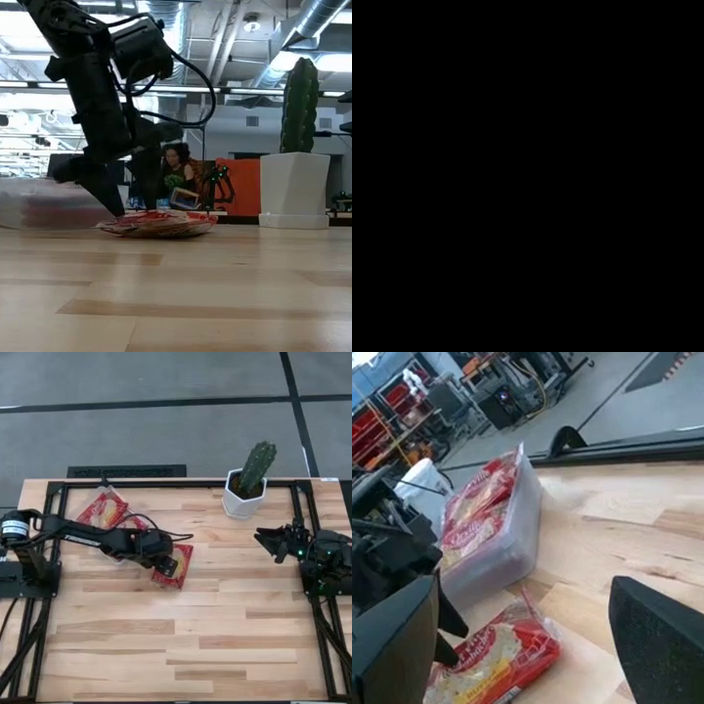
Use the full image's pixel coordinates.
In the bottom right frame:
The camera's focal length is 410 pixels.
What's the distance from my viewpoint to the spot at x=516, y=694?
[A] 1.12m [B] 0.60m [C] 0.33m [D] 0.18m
C
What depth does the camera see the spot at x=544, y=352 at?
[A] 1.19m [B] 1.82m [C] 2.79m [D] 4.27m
D
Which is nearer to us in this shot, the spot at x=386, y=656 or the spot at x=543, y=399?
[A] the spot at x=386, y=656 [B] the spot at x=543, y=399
A
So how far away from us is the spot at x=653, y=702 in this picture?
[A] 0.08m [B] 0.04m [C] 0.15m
A
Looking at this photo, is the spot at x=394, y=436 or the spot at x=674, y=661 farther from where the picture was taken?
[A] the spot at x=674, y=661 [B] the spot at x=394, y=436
B
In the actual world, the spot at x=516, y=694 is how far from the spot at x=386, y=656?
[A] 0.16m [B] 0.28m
B
